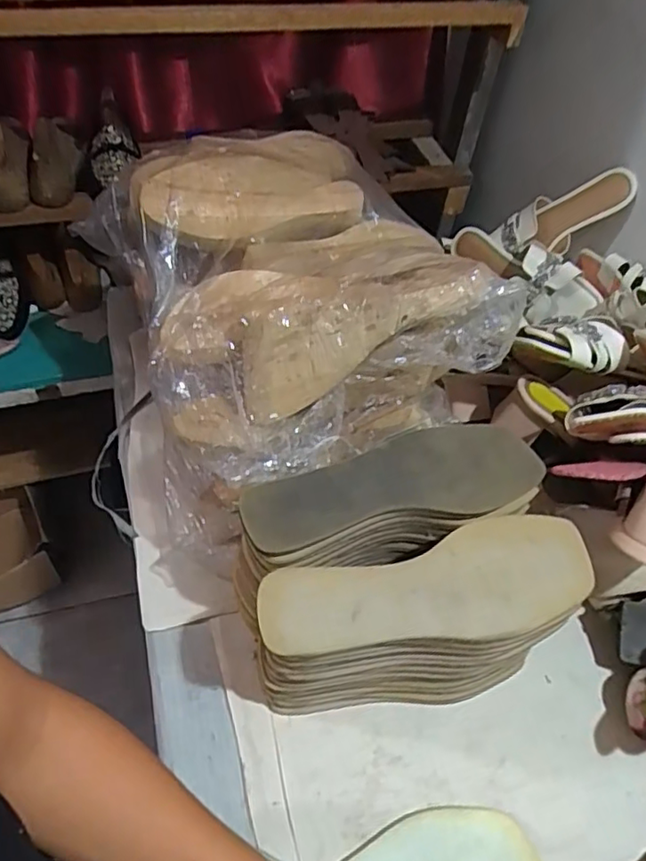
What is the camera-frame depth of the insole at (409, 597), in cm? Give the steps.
Edge pixels: (257, 618), (591, 562)
Physical span across the line of sight ≈ 23.4 cm
Span in pixels = √((591 − 257)² + (618 − 562)²) = 339 px
Focal length ≈ 610 px
Distance = focal length × physical span / span in pixels = 610 × 23.4 / 339 = 42.1 cm
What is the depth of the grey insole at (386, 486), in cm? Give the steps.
Edge pixels: (239, 516), (537, 457)
Physical span across the line of sight ≈ 23.4 cm
Span in pixels = √((537 − 239)² + (516 − 457)²) = 304 px
Distance = focal length × physical span / span in pixels = 610 × 23.4 / 304 = 47.0 cm
